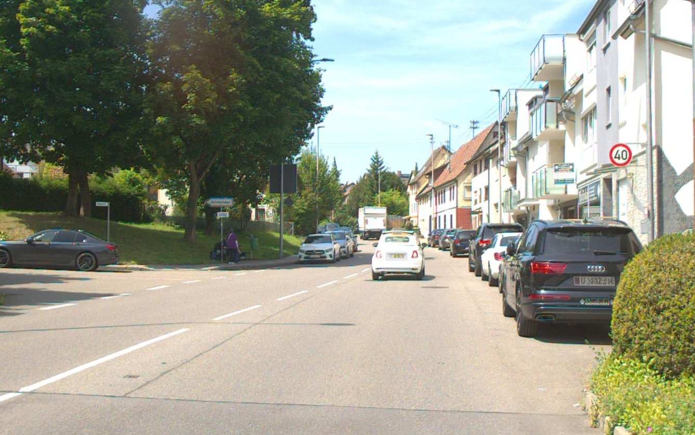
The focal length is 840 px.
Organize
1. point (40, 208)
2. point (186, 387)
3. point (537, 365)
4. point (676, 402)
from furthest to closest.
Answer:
point (40, 208) → point (537, 365) → point (186, 387) → point (676, 402)

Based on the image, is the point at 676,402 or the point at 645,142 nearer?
the point at 676,402

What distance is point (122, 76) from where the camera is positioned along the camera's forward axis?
35201 mm

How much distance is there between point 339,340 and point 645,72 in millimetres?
15312

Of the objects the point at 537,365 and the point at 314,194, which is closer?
the point at 537,365

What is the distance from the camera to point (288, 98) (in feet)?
136

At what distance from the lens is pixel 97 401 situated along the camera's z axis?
7.54 m

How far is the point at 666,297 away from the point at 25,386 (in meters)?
5.96

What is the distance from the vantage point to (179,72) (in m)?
37.7

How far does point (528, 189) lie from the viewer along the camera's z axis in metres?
46.9

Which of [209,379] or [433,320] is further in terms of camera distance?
[433,320]

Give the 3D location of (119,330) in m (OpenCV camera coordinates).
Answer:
(-3.48, 1.64, 12.78)

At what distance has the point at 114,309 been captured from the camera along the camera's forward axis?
650 inches

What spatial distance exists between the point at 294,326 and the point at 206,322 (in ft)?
5.13

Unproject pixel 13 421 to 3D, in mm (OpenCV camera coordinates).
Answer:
(-2691, 1562, 6750)

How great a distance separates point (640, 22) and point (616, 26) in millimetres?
4403

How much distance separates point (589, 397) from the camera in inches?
277

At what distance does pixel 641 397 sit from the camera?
6.20 meters

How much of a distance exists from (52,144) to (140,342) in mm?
35521

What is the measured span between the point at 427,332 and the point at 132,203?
4364cm

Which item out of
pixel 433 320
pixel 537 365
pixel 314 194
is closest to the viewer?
pixel 537 365

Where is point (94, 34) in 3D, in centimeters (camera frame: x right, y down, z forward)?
(-1089, -748, 3610)

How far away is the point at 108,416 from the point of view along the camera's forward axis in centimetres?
694
